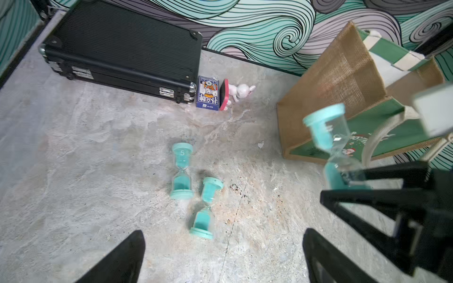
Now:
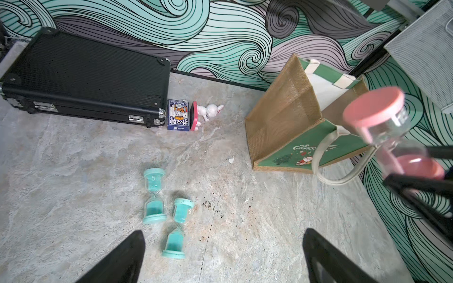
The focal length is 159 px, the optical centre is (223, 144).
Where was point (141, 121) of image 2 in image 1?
[172, 95]
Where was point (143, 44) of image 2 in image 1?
[175, 18]
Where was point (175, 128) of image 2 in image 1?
[204, 106]
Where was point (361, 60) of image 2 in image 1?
[421, 42]
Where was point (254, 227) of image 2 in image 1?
[283, 217]
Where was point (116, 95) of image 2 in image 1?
[149, 65]
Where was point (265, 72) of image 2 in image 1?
[302, 54]
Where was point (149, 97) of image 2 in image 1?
[180, 70]
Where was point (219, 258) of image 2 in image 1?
[245, 244]
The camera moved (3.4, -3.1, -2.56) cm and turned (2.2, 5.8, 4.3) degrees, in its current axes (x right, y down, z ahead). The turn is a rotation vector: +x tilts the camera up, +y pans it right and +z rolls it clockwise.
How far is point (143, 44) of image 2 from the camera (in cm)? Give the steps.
In image 1: (175, 18)
Lens distortion: small, but non-square pixels can throw off triangulation
Depth: about 49.8 cm
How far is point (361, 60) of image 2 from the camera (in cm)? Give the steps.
In image 1: (421, 42)
Lens distortion: small, but non-square pixels can throw off triangulation
Depth: about 68.1 cm
